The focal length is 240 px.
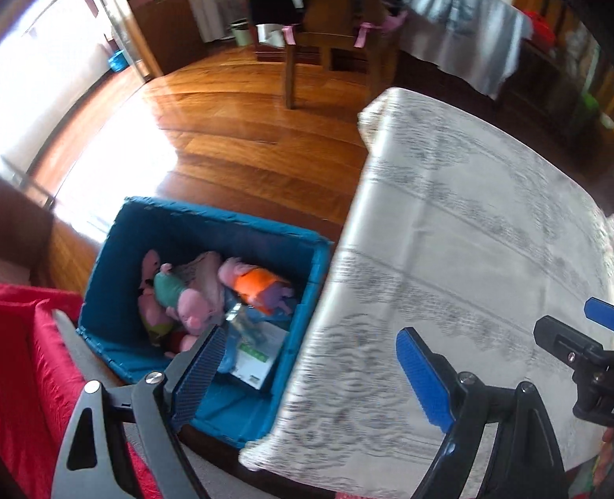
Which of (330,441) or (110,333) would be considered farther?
(110,333)

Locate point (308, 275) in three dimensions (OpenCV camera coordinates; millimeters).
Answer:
(3, 61, 558)

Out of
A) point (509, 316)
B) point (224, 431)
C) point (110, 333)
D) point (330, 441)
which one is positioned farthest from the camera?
point (110, 333)

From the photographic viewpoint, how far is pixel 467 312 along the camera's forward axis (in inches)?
7.95

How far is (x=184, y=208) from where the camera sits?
47.0 centimetres

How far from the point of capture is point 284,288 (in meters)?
0.541

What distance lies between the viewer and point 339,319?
0.693ft

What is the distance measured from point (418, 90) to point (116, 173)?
1707 mm

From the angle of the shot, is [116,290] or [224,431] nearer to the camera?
[224,431]

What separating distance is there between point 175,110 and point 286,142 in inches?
33.76

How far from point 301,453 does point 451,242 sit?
0.265m

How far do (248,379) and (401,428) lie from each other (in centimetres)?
41.7

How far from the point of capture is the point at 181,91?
1.221 metres

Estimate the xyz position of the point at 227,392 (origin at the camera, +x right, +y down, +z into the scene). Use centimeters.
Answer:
(-19.2, 33.6, 48.1)

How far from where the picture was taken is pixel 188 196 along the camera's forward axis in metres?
0.856

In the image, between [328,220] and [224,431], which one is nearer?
[224,431]

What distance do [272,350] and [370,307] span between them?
1.265ft

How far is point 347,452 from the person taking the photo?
0.164 metres

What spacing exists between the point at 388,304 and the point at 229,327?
45.3 centimetres

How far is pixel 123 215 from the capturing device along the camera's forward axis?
20.53 inches

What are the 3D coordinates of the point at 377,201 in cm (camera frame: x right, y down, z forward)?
(7.6, -5.2, 25.1)

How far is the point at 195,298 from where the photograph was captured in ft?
1.718

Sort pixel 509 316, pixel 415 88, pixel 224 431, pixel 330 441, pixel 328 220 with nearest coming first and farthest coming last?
pixel 330 441
pixel 509 316
pixel 224 431
pixel 328 220
pixel 415 88
